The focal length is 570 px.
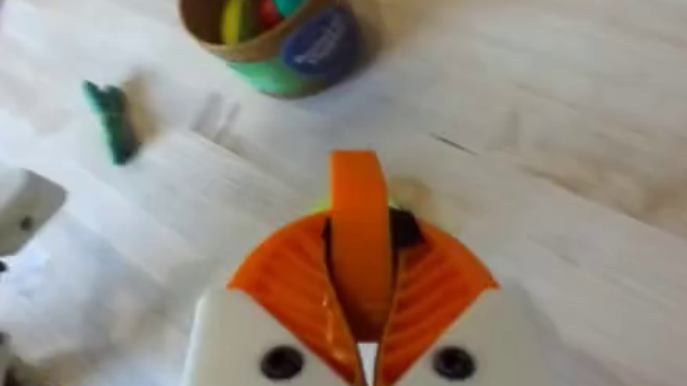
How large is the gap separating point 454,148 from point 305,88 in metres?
0.148

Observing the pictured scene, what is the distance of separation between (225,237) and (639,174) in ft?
1.127

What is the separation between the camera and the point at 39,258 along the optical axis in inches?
23.44

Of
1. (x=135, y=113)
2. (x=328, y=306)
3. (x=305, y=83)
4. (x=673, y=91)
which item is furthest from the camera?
(x=135, y=113)

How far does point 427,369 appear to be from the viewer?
0.403 ft

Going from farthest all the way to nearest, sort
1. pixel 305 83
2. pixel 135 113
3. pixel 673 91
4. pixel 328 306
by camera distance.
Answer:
pixel 135 113
pixel 305 83
pixel 673 91
pixel 328 306

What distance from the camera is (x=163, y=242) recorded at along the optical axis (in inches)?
21.42

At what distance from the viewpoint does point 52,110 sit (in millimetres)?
699

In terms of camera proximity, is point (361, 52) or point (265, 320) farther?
point (361, 52)

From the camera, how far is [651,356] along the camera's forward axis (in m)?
0.351

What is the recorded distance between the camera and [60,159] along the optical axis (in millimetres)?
652

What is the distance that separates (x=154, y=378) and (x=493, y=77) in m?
0.385

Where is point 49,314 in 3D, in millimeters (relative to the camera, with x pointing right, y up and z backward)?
(-283, -118, -556)

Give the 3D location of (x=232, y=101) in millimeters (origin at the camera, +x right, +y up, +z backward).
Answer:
(-114, 94, -599)

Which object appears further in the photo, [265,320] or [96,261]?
[96,261]

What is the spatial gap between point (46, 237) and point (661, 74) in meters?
0.596

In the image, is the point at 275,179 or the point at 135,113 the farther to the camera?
the point at 135,113

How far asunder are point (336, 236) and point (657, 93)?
1.222ft

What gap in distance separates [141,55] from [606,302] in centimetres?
56.8

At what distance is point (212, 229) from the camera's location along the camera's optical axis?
0.531 meters

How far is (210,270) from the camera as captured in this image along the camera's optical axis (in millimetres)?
509

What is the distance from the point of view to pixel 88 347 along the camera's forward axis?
520 millimetres

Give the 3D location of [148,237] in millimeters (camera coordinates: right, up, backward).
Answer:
(-187, -43, -555)
